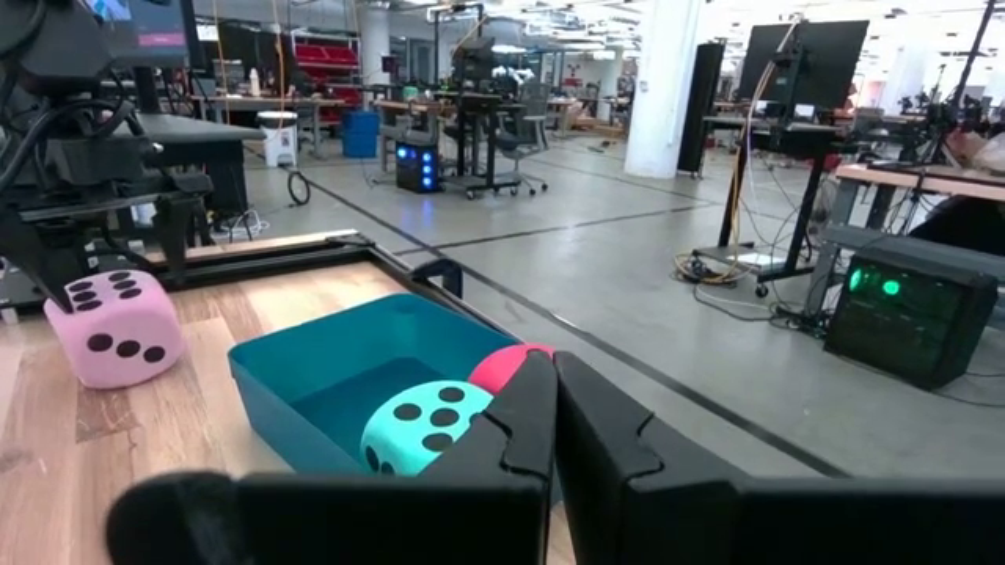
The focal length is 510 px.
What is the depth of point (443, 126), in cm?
525.1
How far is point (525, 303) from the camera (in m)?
2.716
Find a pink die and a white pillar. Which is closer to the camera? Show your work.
Pink die: at (120, 331), depth ≈ 43.2 cm
White pillar: at (661, 83), depth ≈ 543.8 cm
Depths: 43.2 < 543.8
Answer: pink die
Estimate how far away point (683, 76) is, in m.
5.386
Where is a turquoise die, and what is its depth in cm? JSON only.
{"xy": [416, 424], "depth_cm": 30.0}
